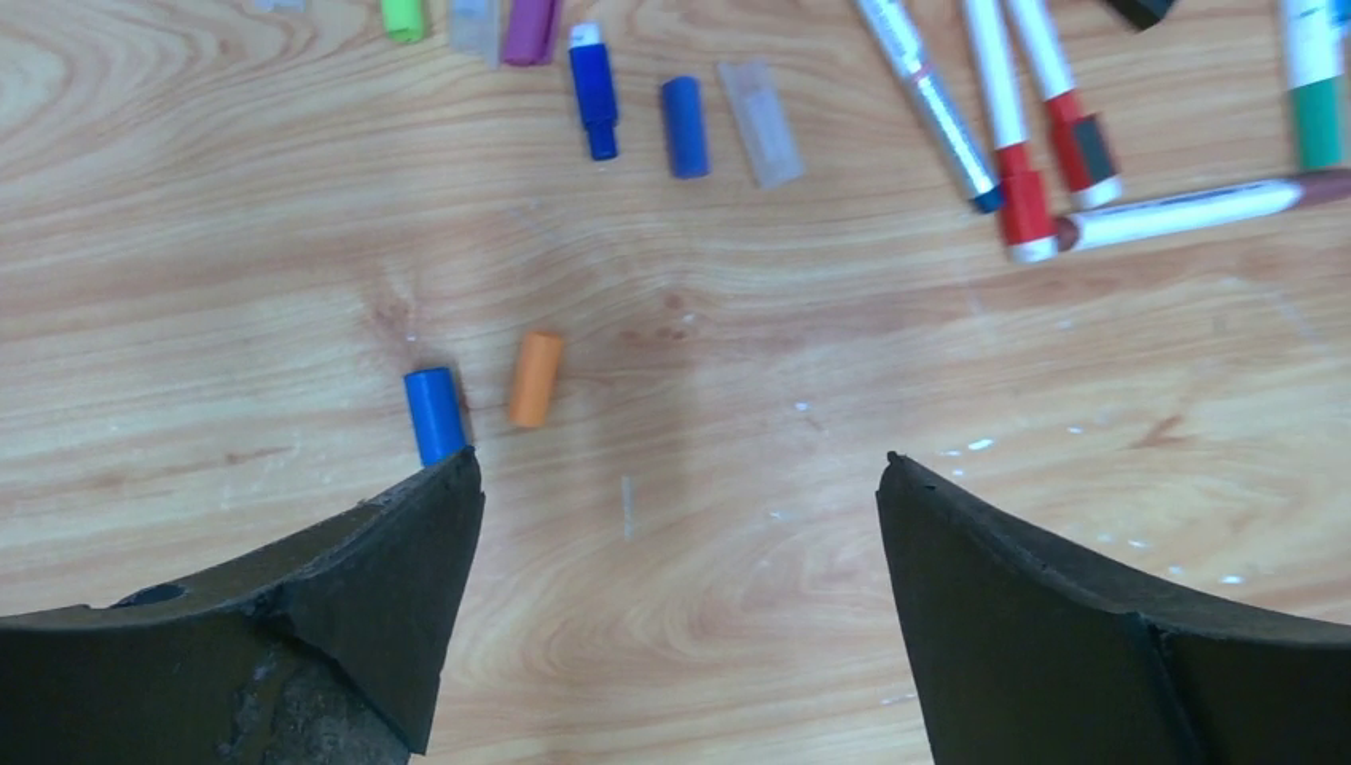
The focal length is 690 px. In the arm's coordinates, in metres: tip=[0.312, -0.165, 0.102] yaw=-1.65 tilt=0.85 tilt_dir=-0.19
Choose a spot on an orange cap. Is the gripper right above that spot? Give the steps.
Orange cap: at (542, 346)
Going straight down, the gripper lands at: (650, 426)
Offset right in the picture ~ -0.036 m
Offset up in the picture ~ 0.026 m
Picture right, in the arm's axes = (cos(yaw), sin(yaw)) = (cos(-1.65), sin(-1.65)) = (-0.079, -0.997)
Picture up, in the arm's axes = (-sin(yaw), cos(yaw)) = (0.997, -0.079)
Move = offset right * picture right + offset up * picture up = -0.036 * (-0.079, -0.997) + 0.026 * (0.997, -0.079) = (0.029, 0.034) m
Goal = tip + move = (0.312, -0.165) + (0.029, 0.034) = (0.341, -0.131) m
Length of the move = sqrt(0.029**2 + 0.034**2) = 0.045 m
Lined up (within 0.02 m)? 0.045 >= 0.02, so no
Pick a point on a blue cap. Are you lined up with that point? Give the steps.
Blue cap: at (682, 107)
Going straight down, the gripper lands at: (650, 426)
Offset right in the picture ~ 0.008 m
Offset up in the picture ~ 0.103 m
Picture right, in the arm's axes = (cos(yaw), sin(yaw)) = (cos(-1.65), sin(-1.65)) = (-0.079, -0.997)
Picture up, in the arm's axes = (-sin(yaw), cos(yaw)) = (0.997, -0.079)
Move = offset right * picture right + offset up * picture up = 0.008 * (-0.079, -0.997) + 0.103 * (0.997, -0.079) = (0.102, -0.016) m
Goal = tip + move = (0.312, -0.165) + (0.102, -0.016) = (0.414, -0.181) m
Length of the move = sqrt(0.102**2 + (-0.016)**2) = 0.103 m
Lined up (within 0.02 m)? 0.103 >= 0.02, so no
